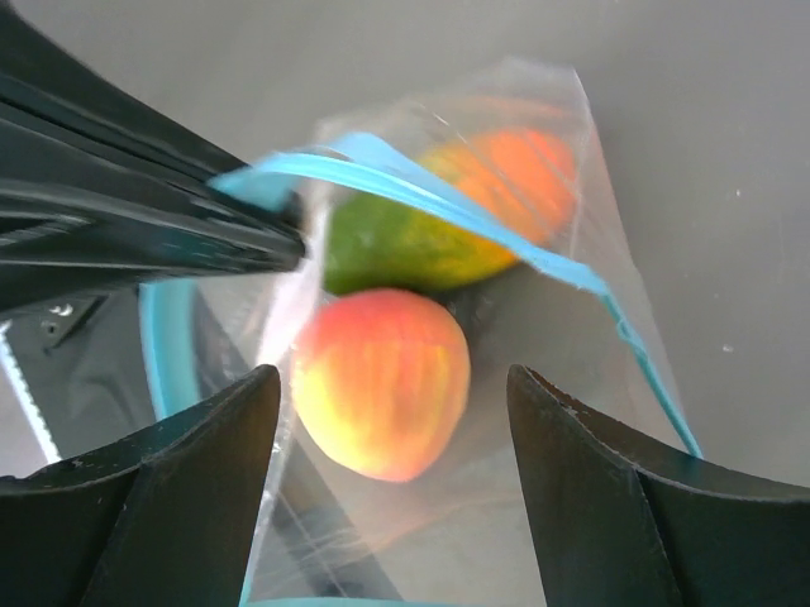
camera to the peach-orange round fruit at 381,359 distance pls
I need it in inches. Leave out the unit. 7.1
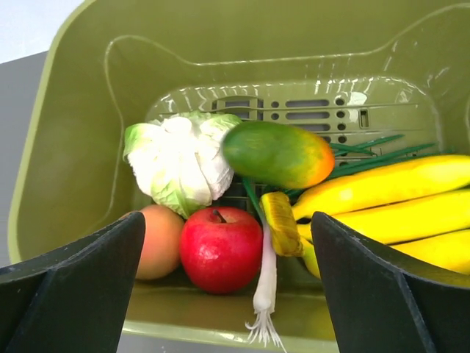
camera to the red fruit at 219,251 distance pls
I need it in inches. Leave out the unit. 9.0
